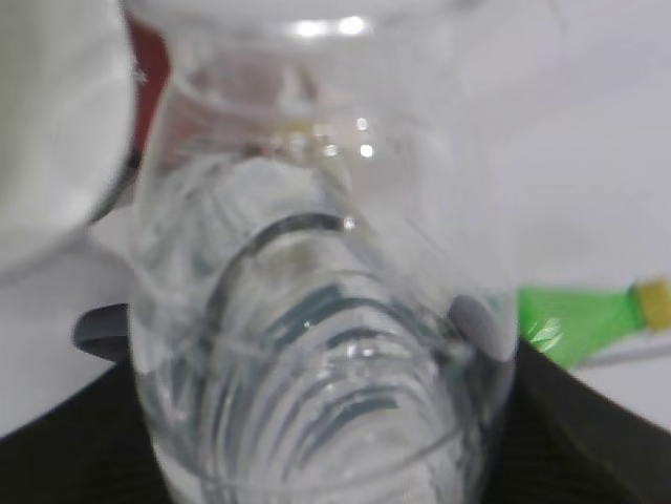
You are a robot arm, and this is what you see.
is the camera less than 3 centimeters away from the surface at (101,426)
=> no
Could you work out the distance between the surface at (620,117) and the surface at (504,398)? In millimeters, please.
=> 321 millimeters
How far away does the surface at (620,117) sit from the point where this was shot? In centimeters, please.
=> 34.7 centimeters
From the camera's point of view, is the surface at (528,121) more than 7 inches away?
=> yes
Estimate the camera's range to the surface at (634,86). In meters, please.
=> 0.339 meters
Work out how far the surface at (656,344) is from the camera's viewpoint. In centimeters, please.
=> 36.1 centimeters
